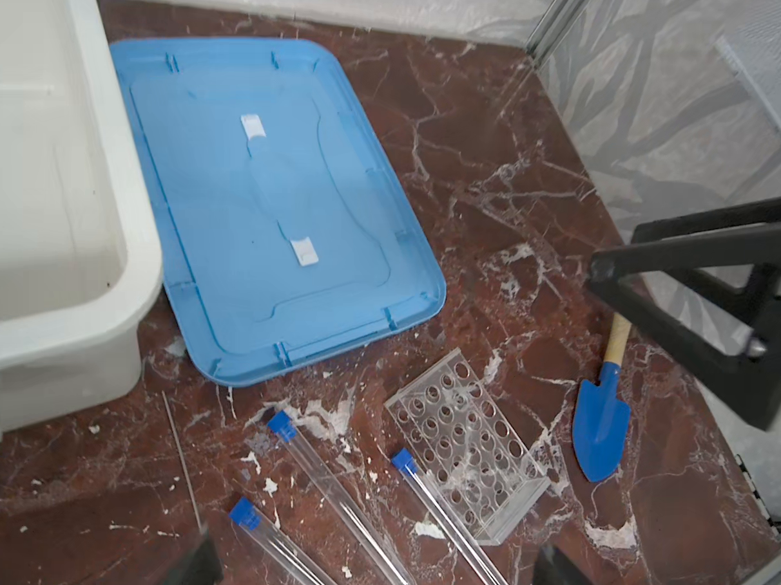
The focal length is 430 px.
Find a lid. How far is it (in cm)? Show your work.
Pixel: (303, 271)
Edges: (218, 38), (330, 356)
Size in the image = √((330 - 218)² + (356 - 38)²) = 337 px
Actual size ≈ 33.9 cm
Distance from the camera = focal length × actual size / size in the image = 430 × 33.9 / 337 = 43.3 cm
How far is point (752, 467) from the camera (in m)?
0.56
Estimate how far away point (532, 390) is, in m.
0.44
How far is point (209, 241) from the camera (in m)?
0.38
